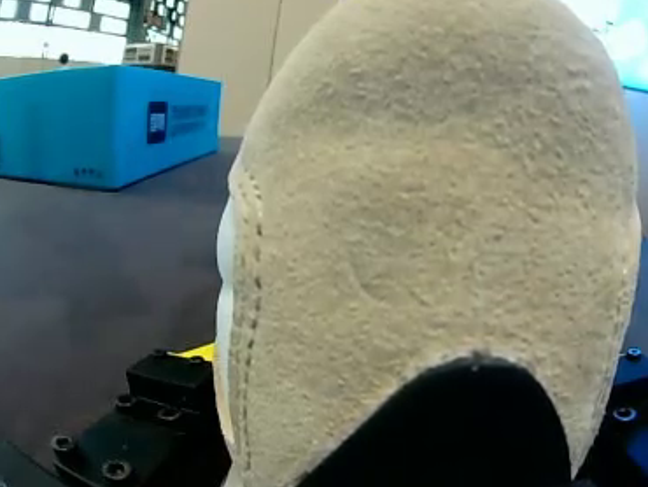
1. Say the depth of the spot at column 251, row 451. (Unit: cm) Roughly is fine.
About 5 cm.
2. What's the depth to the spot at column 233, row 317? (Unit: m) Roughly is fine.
About 0.06 m.
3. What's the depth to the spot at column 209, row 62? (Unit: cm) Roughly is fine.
About 237 cm.
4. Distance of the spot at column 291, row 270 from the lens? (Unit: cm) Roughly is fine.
About 5 cm.
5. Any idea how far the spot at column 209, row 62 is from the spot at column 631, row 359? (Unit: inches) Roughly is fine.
About 110 in.
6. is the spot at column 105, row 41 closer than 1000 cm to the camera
Yes.
